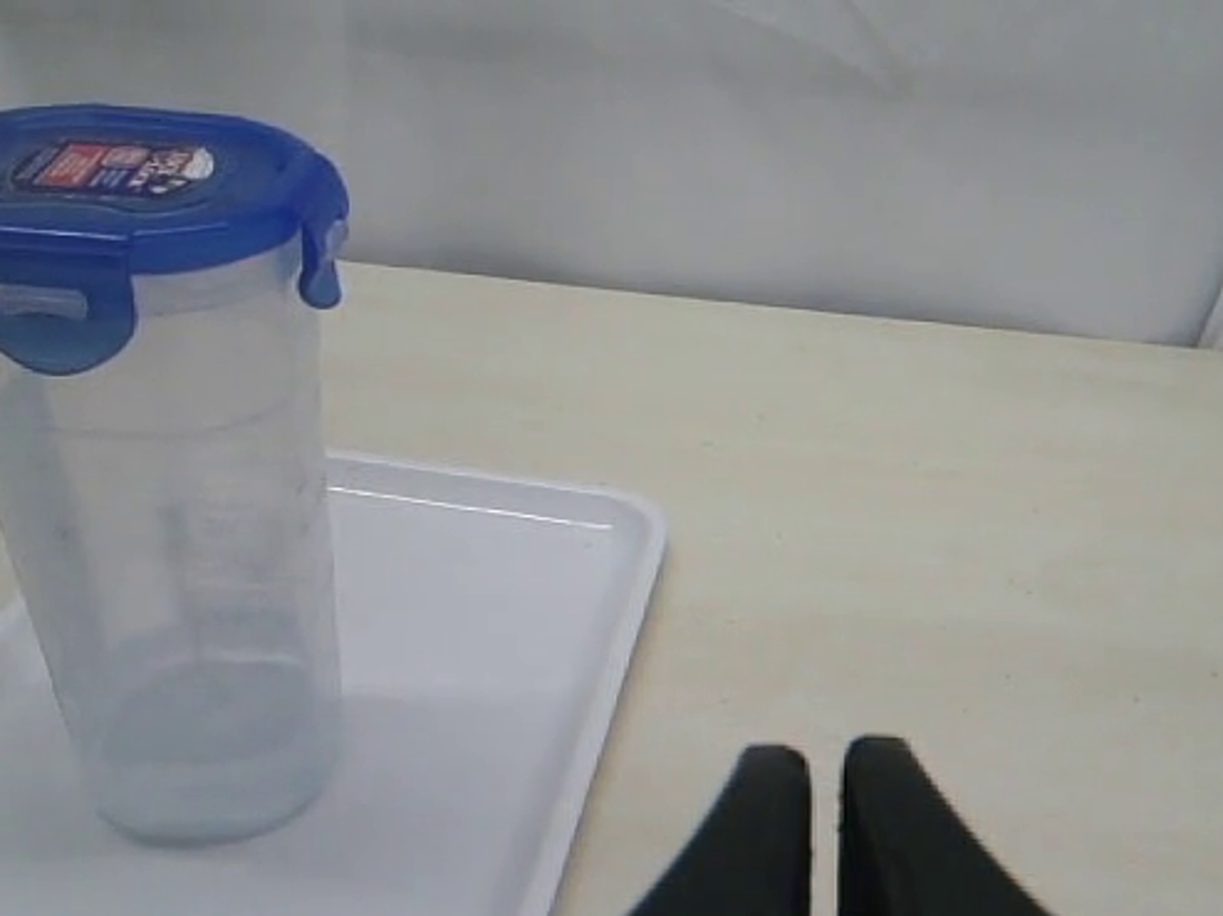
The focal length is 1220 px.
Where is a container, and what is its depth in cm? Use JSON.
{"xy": [194, 548], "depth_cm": 29.4}
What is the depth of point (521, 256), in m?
0.709
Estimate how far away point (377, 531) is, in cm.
47.9
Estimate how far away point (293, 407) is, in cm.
29.1
